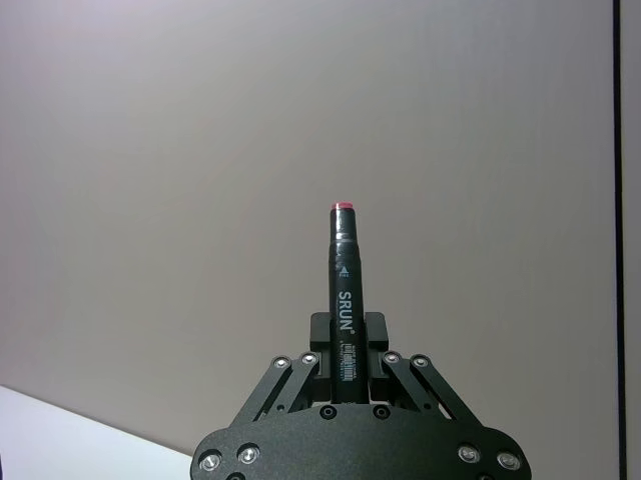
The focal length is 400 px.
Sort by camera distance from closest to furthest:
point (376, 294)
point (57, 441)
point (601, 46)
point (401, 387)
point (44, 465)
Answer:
point (401, 387) → point (601, 46) → point (376, 294) → point (44, 465) → point (57, 441)

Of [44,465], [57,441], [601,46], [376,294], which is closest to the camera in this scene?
[601,46]

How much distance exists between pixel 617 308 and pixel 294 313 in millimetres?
262

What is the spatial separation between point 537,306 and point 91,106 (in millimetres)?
585

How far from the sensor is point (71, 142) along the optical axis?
562mm

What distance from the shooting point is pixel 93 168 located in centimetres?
53.9

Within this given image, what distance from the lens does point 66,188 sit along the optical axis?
1.874 feet

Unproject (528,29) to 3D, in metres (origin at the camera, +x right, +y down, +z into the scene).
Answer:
(0.150, -0.154, 0.285)

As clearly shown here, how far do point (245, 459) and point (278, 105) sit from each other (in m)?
0.34

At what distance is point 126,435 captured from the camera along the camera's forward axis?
514 mm

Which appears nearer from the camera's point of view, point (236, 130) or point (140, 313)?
point (236, 130)

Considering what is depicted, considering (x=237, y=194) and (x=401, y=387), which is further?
(x=237, y=194)

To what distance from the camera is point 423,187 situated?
12.85 inches

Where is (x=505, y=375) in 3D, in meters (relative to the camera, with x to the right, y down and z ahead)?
(0.141, 0.105, 0.302)

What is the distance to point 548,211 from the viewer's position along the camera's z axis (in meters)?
0.28

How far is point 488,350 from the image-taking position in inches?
12.09

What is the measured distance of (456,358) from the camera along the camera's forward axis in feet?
1.05

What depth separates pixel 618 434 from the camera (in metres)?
0.27

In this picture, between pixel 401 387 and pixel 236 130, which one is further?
pixel 236 130

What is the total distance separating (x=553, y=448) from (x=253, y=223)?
0.32 m

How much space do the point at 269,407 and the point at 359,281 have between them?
0.208ft

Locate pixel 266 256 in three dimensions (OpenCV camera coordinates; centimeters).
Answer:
(-5.7, 1.7, 40.5)

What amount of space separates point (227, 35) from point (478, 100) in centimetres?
27.4
